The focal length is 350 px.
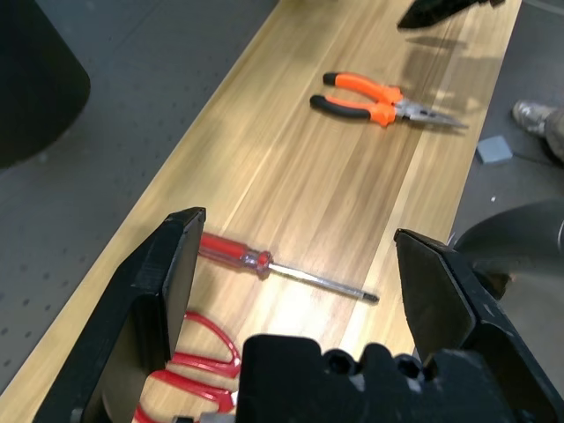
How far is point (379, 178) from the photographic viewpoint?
325 mm

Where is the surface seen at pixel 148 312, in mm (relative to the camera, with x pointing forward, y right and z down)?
(82, -31, 23)

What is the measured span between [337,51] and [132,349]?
406mm

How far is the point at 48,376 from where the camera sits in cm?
30.3

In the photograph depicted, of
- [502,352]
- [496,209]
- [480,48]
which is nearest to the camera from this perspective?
[502,352]

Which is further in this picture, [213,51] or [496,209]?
[496,209]

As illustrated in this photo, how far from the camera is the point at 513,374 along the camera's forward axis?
0.223 feet

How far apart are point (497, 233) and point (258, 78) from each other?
0.368m

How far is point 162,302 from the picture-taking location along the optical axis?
0.268 feet

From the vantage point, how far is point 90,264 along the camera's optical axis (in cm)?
31.7

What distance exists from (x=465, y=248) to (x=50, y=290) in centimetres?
55.5

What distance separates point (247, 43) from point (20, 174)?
0.308 metres

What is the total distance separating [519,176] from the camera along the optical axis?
85.9 cm

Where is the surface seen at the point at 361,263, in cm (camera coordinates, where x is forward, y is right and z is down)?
(29.4, 7.0, 4.2)

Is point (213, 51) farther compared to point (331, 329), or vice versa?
point (213, 51)

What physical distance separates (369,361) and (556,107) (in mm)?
1165

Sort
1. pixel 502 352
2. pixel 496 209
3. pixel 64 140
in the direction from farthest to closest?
pixel 496 209 > pixel 64 140 > pixel 502 352

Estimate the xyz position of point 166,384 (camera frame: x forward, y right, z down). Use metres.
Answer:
(0.283, -0.092, 0.139)

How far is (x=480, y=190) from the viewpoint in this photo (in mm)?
863

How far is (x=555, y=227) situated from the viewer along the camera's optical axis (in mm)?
357

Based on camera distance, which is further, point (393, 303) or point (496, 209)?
point (496, 209)

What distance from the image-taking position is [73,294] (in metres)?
0.310

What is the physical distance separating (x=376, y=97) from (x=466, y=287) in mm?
315
